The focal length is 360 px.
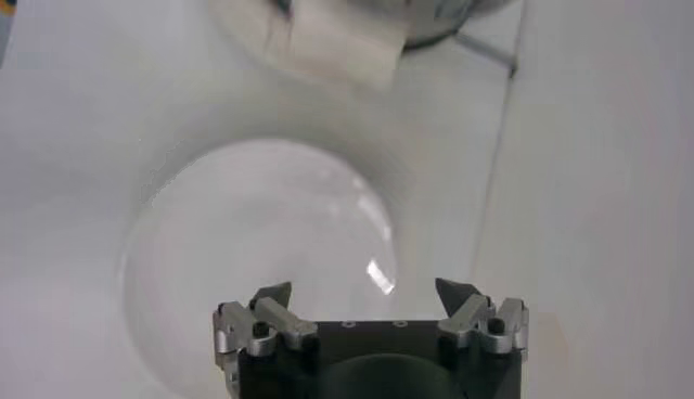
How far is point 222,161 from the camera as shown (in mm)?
380

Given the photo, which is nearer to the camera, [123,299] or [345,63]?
[345,63]

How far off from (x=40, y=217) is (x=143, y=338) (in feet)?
0.508

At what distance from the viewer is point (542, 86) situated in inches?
20.30

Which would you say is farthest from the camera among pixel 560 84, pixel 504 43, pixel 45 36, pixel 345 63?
pixel 504 43

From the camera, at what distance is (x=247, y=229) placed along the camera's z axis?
414mm

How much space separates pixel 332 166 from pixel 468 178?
22.8cm

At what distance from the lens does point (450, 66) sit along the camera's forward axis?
513mm

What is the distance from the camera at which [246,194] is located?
1.338 ft

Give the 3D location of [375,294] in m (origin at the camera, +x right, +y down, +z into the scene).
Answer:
(0.035, 0.118, 0.479)

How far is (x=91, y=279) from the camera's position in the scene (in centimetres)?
36.0

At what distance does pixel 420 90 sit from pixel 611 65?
234 millimetres

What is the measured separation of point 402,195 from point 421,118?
0.111 metres

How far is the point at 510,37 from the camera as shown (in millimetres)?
552

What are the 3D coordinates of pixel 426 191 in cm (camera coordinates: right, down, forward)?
(11.0, -2.1, 51.0)

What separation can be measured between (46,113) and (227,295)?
9.99 inches

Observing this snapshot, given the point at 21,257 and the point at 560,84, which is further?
the point at 560,84

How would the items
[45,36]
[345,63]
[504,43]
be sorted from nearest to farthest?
[345,63]
[45,36]
[504,43]

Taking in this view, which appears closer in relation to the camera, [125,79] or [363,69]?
[363,69]

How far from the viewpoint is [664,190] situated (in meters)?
0.366

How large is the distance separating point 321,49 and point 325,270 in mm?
285

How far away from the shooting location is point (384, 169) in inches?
18.98

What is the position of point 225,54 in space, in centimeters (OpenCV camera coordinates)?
(-13.9, -16.9, 39.7)
